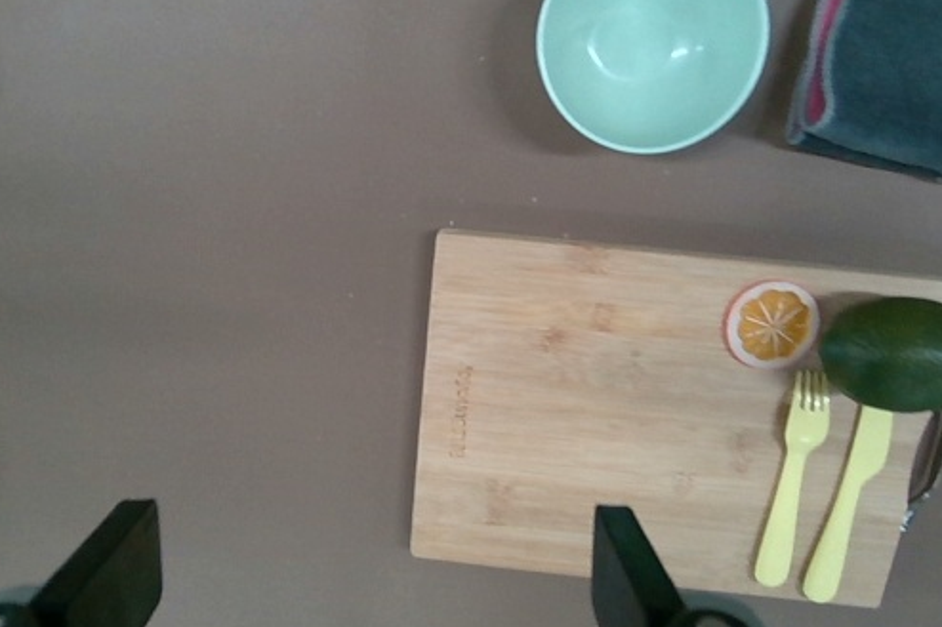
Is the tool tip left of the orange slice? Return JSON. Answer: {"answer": true}
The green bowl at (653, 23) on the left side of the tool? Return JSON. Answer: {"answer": false}
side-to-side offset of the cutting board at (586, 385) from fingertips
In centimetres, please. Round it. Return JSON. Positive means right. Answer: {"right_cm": 11}
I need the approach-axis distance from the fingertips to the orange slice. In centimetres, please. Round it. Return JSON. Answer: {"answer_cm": 29}
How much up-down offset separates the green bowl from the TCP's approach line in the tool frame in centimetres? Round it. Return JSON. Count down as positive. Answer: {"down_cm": -16}
